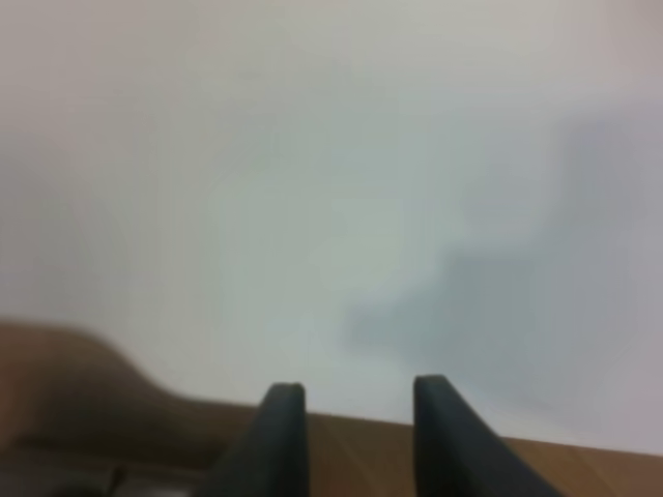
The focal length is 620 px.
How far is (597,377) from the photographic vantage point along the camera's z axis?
290 mm

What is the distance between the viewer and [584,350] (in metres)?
0.291

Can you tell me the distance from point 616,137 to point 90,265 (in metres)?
0.263

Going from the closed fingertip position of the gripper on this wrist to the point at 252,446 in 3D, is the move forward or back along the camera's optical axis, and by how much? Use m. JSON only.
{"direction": "back", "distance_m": 0.027}

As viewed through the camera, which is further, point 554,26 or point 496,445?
point 554,26

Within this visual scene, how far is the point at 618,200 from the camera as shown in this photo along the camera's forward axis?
293mm

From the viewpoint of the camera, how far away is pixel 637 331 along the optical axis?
28.6cm

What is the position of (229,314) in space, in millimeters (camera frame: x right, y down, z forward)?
(-50, 31, 310)

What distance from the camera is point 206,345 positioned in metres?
0.310

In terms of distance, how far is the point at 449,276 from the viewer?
30.1 centimetres

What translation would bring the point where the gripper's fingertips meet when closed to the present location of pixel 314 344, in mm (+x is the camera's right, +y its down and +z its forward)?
(-12, 14, 187)

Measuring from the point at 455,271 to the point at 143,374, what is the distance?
6.60 inches

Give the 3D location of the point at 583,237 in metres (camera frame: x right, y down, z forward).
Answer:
(0.118, -0.007, 0.292)

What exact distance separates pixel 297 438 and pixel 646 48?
285 millimetres

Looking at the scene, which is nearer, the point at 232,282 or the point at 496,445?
the point at 496,445

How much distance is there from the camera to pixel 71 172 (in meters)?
0.317

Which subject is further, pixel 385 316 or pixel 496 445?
pixel 385 316

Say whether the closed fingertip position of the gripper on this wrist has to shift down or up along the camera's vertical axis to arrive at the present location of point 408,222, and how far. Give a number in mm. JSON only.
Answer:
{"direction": "up", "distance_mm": 46}

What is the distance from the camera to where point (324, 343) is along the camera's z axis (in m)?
0.306

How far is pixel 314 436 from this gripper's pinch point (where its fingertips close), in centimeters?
21.3

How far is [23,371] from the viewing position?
0.336 metres

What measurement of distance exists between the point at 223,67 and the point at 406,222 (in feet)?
0.395

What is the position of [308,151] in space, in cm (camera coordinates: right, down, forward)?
(-1.1, -5.0, 31.0)

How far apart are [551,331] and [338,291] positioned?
4.02 inches

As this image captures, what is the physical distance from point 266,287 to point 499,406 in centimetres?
12.5
